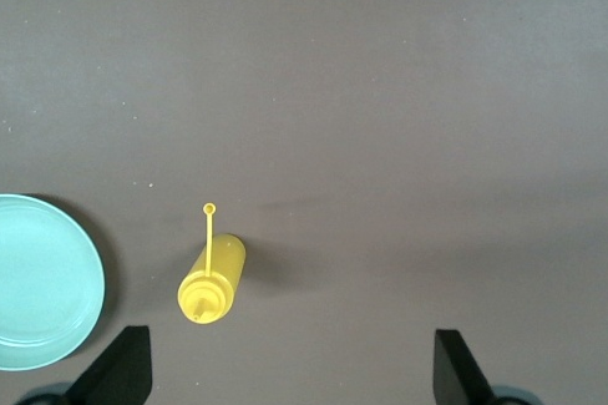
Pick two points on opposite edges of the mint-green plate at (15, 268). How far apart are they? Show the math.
Physical span ~ 19.7 cm
Edges: (16, 195), (16, 369)
Apparent span = 369 - 195 = 174 px
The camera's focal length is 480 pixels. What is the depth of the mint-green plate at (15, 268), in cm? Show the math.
Depth = focal length * physical span / apparent span = 480 * 19.7 / 174 = 54.3 cm
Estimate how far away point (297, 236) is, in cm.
55.6
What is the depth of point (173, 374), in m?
0.566
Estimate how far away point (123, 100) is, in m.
0.532
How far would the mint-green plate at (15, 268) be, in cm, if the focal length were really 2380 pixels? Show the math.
Depth = focal length * physical span / apparent span = 2380 * 19.7 / 174 = 269.5 cm
